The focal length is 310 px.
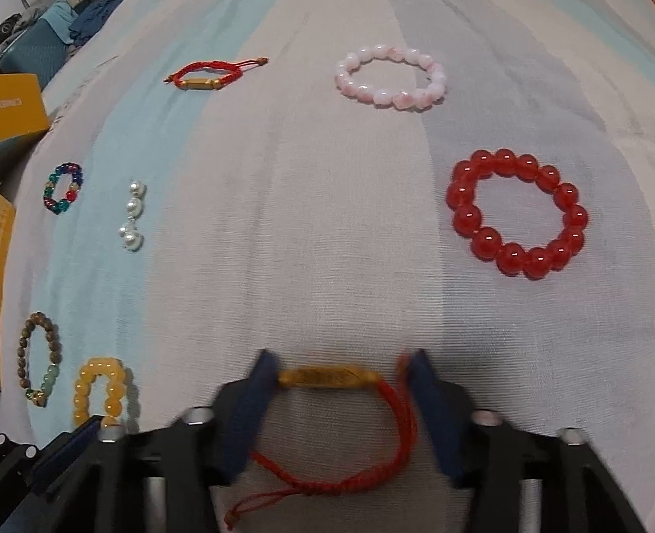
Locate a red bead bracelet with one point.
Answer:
(517, 212)

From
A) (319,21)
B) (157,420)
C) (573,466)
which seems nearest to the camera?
(573,466)

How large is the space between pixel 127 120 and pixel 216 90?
103mm

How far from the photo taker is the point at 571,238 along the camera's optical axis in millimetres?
114

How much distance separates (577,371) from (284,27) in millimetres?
363

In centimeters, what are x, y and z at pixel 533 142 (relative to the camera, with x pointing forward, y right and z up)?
(14.4, 12.0, 7.6)

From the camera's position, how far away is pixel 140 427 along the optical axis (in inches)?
4.76

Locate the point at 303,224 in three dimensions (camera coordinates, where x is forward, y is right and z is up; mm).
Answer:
(145, -11, 20)

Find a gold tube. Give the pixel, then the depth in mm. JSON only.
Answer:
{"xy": [333, 378], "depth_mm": 114}

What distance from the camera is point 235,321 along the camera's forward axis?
0.436 ft

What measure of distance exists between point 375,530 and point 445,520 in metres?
0.029

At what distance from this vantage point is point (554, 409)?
95mm

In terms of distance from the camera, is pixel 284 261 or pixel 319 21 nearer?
pixel 284 261

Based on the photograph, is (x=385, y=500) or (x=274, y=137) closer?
(x=385, y=500)

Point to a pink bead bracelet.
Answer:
(391, 79)

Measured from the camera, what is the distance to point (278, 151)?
0.165 m

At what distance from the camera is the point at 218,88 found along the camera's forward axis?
0.665ft

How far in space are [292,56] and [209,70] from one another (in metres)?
0.076

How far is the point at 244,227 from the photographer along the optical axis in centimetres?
15.0

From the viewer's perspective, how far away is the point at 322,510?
9.7 cm
